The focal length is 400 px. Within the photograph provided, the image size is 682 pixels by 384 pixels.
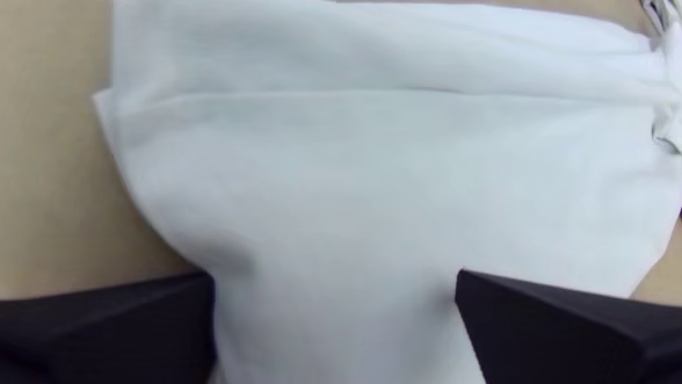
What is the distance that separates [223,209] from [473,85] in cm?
11.5

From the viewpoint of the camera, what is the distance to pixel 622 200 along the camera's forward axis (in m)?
0.20

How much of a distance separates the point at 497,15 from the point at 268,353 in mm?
188

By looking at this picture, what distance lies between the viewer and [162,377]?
0.239 ft

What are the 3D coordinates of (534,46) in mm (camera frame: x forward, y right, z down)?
(183, 101, -75)

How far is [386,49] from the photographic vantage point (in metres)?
0.14

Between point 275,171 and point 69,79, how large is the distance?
0.07 meters

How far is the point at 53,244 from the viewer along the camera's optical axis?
0.09m

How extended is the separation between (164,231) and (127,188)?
0.057ft

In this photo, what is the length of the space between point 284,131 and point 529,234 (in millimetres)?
115

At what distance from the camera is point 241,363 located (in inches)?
4.17

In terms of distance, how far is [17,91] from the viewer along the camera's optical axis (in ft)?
0.30

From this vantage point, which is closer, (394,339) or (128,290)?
(128,290)

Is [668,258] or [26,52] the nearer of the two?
[26,52]

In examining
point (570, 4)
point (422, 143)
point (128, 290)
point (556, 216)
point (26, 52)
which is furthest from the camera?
point (570, 4)

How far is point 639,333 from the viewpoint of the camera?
0.148 feet

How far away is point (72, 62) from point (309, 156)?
85 mm

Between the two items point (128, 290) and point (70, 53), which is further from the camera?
point (70, 53)

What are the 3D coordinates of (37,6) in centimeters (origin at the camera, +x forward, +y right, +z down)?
(9.7, -10.5, -6.3)

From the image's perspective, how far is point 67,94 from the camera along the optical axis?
10.1cm

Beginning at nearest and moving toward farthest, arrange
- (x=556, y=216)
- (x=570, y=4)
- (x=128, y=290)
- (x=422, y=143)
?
1. (x=128, y=290)
2. (x=422, y=143)
3. (x=556, y=216)
4. (x=570, y=4)

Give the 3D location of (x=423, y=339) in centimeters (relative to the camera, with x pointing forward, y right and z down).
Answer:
(13.2, 2.9, 5.2)

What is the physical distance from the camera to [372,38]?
136mm
